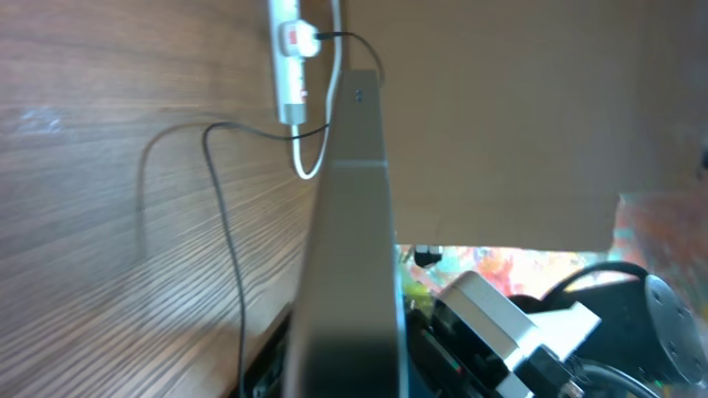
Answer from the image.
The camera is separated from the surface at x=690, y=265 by 90.9 inches.
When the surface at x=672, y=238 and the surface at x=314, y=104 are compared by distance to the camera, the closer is the surface at x=314, y=104.
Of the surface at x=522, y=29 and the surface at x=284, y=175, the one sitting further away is the surface at x=522, y=29.
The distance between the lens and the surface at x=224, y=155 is 16.8 inches.
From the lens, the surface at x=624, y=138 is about 32.4 inches away.
